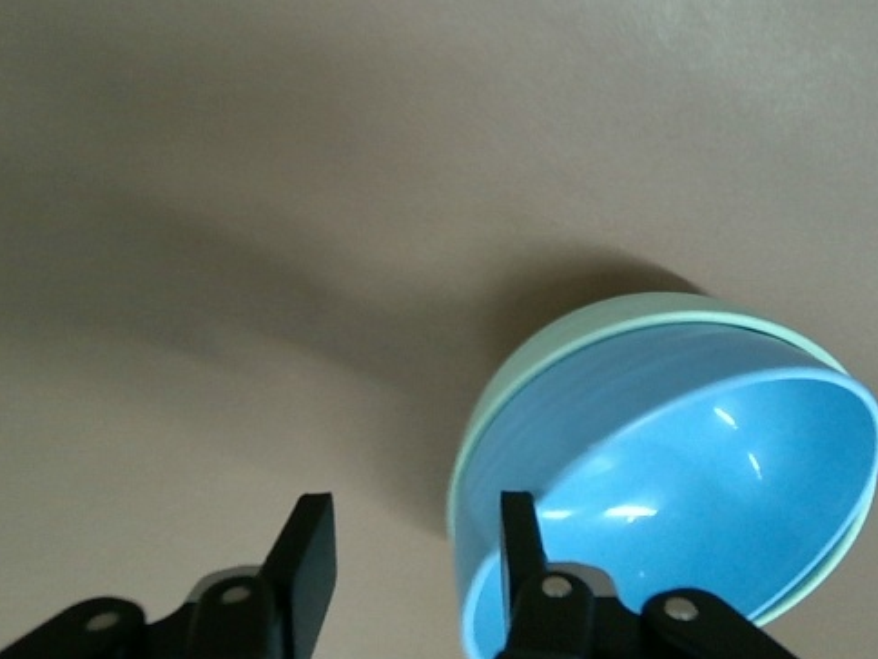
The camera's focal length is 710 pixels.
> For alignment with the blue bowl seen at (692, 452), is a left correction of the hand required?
no
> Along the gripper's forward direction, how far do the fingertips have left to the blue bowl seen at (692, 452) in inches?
about 3.5 inches
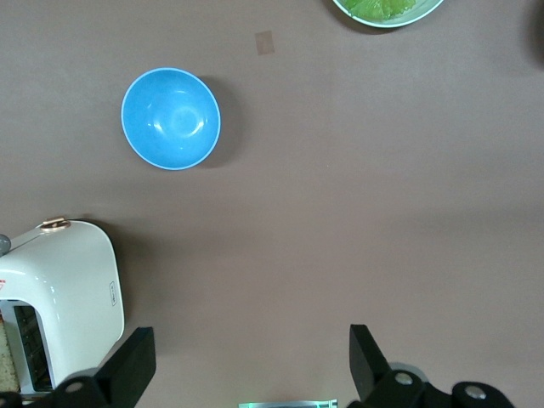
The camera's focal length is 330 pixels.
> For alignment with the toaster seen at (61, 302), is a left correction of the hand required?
yes
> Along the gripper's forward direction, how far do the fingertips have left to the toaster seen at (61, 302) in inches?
about 9.7 inches
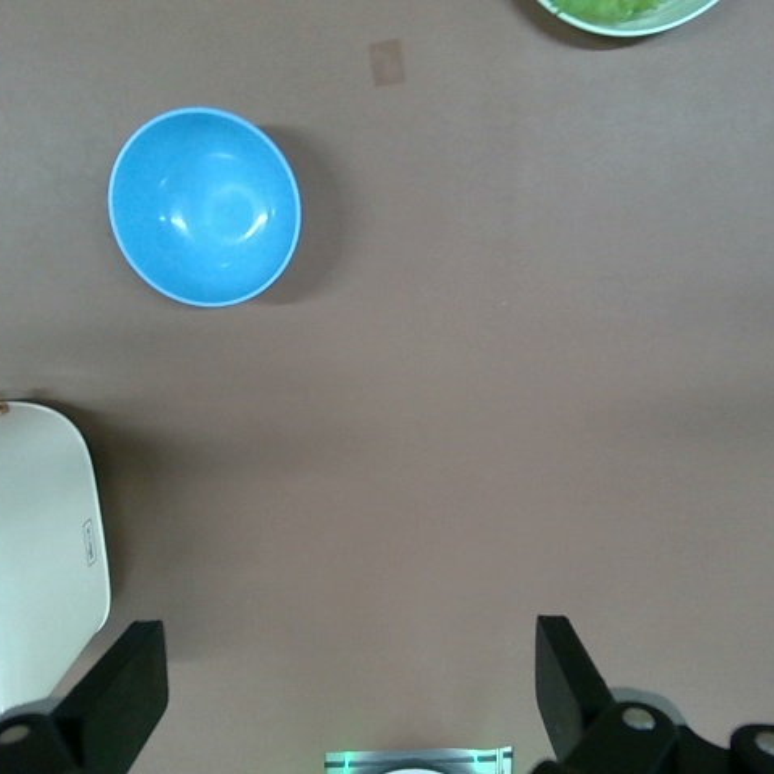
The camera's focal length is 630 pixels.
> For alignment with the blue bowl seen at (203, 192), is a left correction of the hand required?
yes
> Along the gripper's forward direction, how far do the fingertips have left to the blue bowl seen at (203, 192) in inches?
about 13.3 inches
